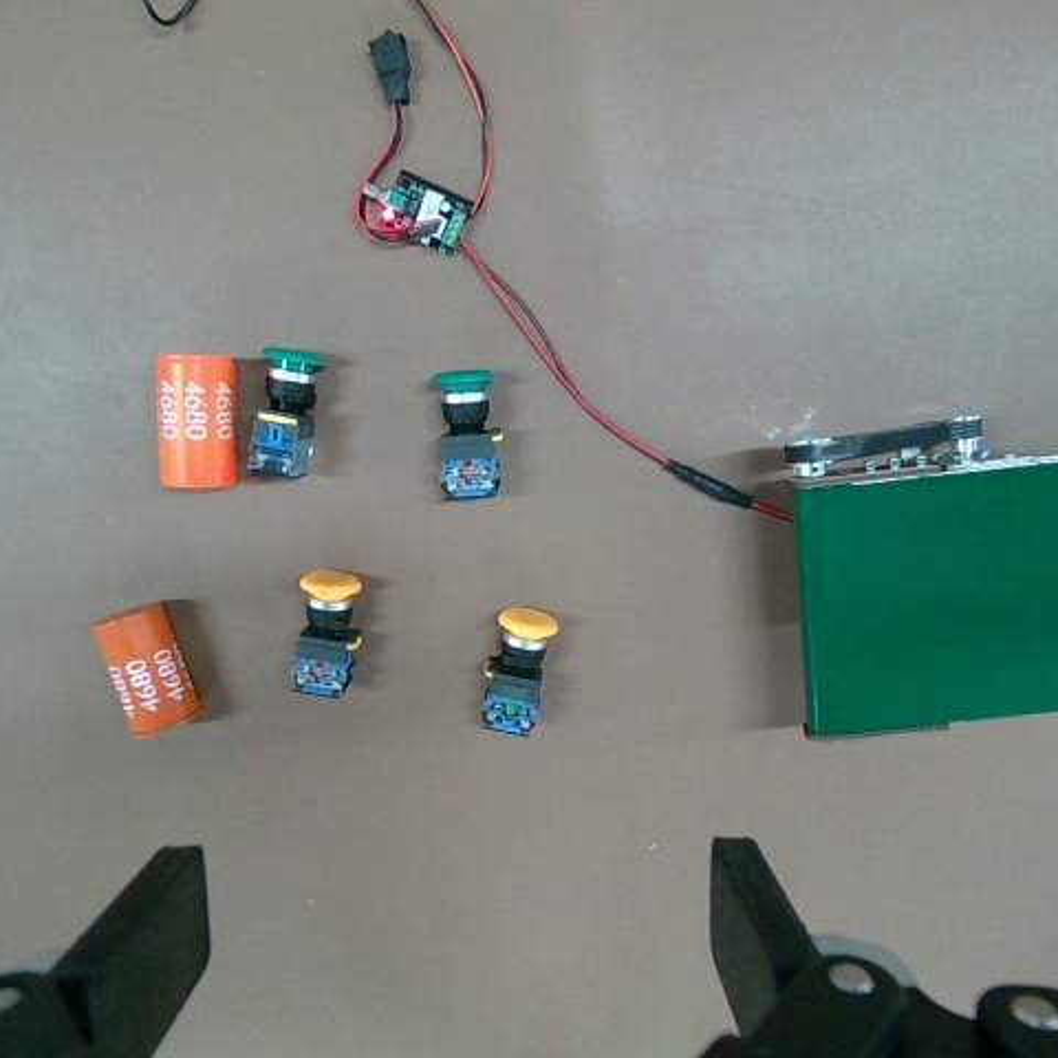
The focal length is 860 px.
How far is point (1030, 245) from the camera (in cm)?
51.5
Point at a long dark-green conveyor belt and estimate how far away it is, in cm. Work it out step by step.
Location: (1010, 585)
Endpoints: (1001, 454), (1020, 715)
Apparent size = sqrt((1020 - 1001)^2 + (715 - 454)^2) = 262 px
Real size: about 15.4 cm
Depth = focal length * real size / apparent size = 860 * 15.4 / 262 = 50.5 cm
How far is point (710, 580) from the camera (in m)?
0.562
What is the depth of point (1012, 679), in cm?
49.3
